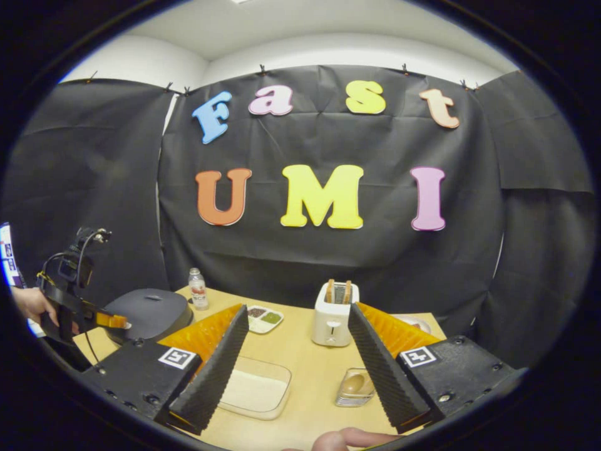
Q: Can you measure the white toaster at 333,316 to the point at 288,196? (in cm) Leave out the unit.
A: 61.7
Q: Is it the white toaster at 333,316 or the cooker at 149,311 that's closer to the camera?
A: cooker
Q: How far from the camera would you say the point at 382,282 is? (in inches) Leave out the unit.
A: 32.8
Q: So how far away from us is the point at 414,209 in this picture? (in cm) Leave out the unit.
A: 78.8
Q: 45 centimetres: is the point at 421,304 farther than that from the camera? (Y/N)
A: Y
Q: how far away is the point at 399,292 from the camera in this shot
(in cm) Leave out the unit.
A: 81.8
